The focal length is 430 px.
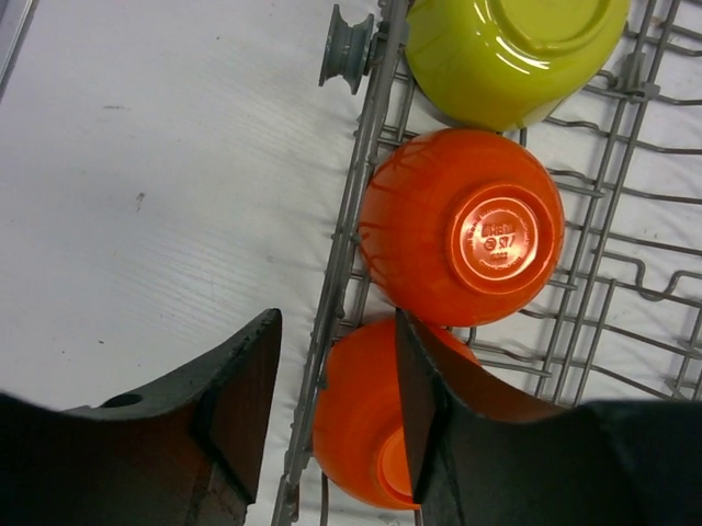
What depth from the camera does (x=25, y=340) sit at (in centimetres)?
23.4

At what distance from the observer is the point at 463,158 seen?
0.190 metres

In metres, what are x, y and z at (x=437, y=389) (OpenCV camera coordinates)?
(0.015, 0.023, 0.080)

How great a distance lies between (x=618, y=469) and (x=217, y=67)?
0.242m

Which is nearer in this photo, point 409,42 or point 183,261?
point 409,42

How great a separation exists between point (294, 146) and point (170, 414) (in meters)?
0.190

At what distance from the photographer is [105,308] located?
0.775 feet

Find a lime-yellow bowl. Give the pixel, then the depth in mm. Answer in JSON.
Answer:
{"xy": [506, 49], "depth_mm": 182}

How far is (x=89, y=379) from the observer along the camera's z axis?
24.2cm

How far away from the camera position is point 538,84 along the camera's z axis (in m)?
0.191

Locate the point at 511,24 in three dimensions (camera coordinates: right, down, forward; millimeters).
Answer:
(64, -101, 176)

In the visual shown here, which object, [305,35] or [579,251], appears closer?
[305,35]

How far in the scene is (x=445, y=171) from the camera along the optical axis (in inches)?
7.42

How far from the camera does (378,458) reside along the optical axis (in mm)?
197

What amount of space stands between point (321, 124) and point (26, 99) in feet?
0.488

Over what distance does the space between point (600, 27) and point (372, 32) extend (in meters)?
0.107

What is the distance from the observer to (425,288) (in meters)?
0.197

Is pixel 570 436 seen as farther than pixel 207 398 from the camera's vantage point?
No
